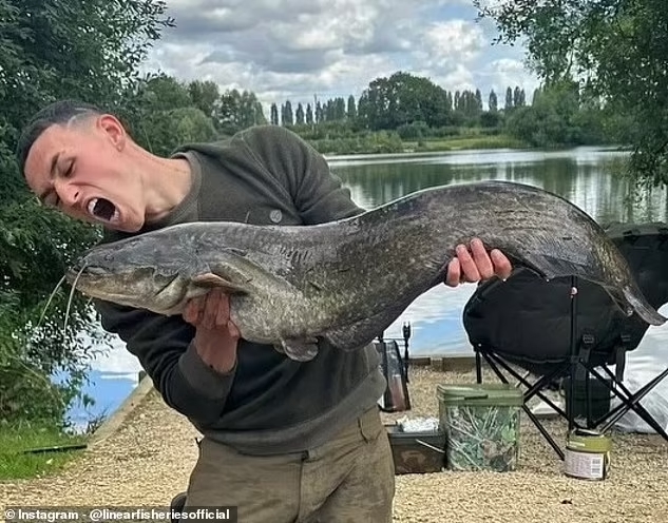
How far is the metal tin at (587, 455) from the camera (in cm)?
533.6
